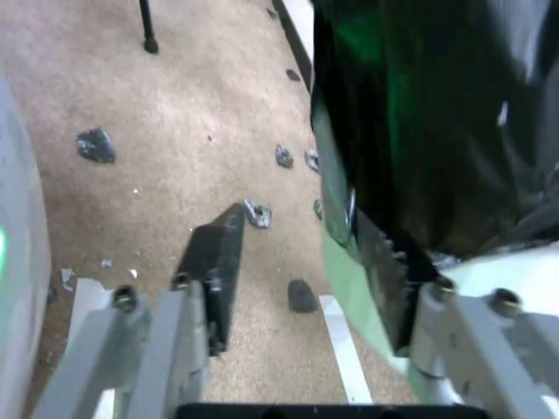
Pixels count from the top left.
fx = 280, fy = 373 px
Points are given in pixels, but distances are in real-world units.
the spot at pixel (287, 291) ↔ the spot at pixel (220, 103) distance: 42.2cm
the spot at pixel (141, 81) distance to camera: 66.0cm
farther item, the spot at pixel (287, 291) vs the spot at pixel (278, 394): The spot at pixel (287, 291)
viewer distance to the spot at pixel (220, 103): 75.0cm
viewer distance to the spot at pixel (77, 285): 38.8cm
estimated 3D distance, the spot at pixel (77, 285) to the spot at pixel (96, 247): 5.6cm
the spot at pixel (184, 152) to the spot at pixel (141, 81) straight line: 18.6cm
